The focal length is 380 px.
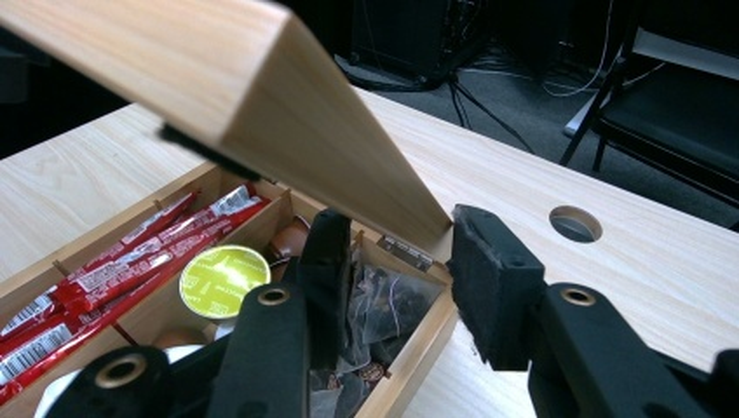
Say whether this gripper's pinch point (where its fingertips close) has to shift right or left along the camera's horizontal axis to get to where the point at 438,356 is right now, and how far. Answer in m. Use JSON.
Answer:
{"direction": "right", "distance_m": 0.041}

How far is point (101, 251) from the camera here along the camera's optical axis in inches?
10.07

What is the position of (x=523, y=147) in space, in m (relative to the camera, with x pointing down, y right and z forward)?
(-0.240, 0.605, 1.476)

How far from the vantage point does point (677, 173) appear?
2.824 ft

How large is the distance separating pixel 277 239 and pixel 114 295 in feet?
0.348

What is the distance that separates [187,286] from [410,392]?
148 millimetres

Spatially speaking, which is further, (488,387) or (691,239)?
(691,239)

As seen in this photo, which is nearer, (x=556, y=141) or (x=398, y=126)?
(x=398, y=126)

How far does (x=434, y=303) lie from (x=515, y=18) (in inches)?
74.60

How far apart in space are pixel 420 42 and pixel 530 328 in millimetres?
1725

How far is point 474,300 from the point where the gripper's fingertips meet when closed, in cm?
3.5

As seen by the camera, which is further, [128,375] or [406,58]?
[406,58]

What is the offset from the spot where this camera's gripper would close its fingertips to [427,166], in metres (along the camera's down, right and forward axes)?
(-0.055, 0.058, 0.318)

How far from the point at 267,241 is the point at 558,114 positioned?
1682 mm

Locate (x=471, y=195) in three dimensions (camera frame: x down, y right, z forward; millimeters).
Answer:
(-13, 108, 398)

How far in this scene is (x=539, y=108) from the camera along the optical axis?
1.668 meters

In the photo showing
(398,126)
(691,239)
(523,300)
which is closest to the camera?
(523,300)

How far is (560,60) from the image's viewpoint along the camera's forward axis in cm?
184.0

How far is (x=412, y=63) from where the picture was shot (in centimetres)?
170.2

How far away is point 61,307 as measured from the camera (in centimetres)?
21.7

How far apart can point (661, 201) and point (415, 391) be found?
1435mm

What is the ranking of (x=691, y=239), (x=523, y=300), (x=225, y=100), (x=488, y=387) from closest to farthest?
(x=225, y=100), (x=523, y=300), (x=488, y=387), (x=691, y=239)

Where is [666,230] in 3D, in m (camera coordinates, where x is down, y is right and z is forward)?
(0.022, 0.294, 0.370)

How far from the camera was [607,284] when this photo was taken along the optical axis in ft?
1.066

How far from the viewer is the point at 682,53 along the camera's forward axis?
4.732ft

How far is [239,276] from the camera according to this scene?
0.235 metres

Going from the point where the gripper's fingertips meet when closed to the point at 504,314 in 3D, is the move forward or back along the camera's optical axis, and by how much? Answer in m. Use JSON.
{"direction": "back", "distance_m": 0.037}
